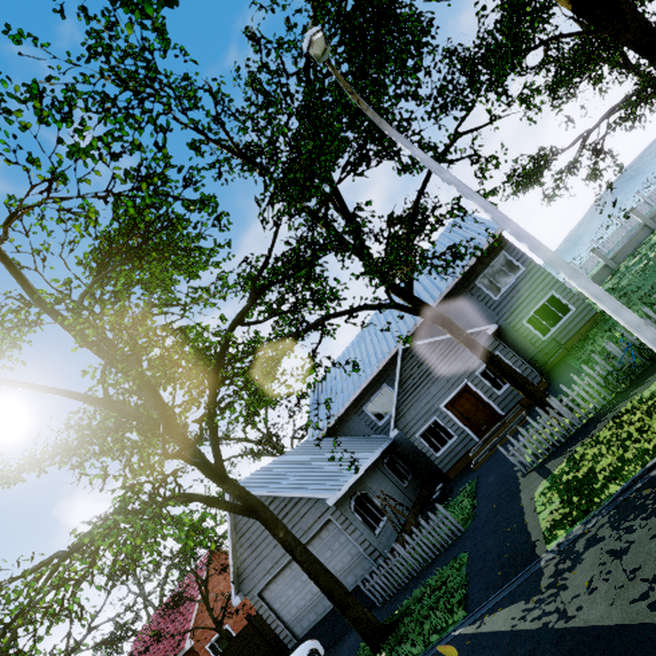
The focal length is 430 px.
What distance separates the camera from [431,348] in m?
19.2

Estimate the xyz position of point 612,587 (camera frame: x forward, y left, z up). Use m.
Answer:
(5.37, -3.88, -3.54)

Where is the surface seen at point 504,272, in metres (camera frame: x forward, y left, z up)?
(20.71, -8.70, 2.66)

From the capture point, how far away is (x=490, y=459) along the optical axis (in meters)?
15.7

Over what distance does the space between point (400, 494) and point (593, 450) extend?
11.9m

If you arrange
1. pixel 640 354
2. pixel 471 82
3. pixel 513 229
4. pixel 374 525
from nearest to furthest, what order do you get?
1. pixel 513 229
2. pixel 640 354
3. pixel 471 82
4. pixel 374 525

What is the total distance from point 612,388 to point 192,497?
37.9ft

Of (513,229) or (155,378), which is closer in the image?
(513,229)

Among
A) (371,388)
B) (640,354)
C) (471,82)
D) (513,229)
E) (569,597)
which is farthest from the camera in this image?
(371,388)

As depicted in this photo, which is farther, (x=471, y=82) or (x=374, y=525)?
(x=374, y=525)

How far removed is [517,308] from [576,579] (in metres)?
16.0

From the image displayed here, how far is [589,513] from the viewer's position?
7372 millimetres

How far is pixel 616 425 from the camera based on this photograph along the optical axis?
29.6 ft

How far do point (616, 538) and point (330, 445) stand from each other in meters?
17.3

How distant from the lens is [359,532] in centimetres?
1532

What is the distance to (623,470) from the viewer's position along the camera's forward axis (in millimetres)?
7515

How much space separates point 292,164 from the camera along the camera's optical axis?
938cm

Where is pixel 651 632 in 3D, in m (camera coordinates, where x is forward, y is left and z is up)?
(4.31, -3.59, -3.38)

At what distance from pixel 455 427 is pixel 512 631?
12586 millimetres

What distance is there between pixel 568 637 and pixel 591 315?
17208mm

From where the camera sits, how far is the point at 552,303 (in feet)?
65.2

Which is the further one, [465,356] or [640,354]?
[465,356]

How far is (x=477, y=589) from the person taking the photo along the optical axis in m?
8.63
